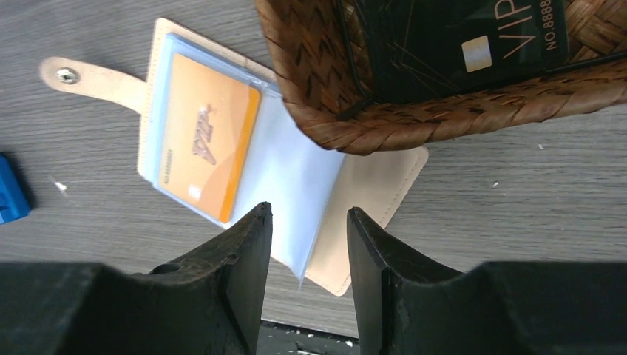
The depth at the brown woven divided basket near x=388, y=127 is 8 centimeters.
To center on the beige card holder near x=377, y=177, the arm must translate right.
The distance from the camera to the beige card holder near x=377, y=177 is 16 centimeters.
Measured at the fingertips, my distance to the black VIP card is 9 centimeters.
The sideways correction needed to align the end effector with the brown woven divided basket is 2 centimeters to the right.
